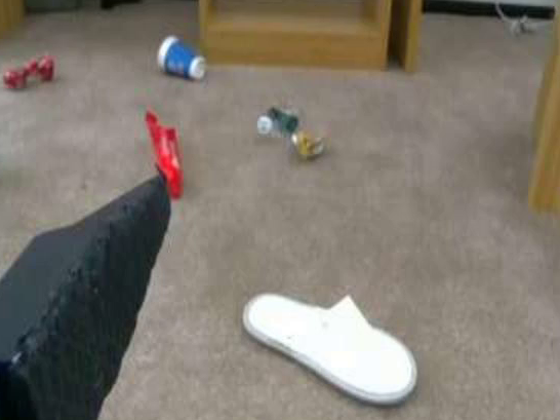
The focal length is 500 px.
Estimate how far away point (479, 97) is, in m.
1.490
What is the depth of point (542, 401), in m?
0.692
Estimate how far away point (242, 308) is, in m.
0.775
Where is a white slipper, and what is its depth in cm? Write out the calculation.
Pixel: (332, 340)
Opposite edges: (264, 294), (414, 385)
Apparent span = √((414 - 264)² + (385 - 294)²) = 175 px
Physical span ≈ 25.1 cm
Depth = focal length × physical span / apparent span = 500 × 25.1 / 175 = 71.7 cm
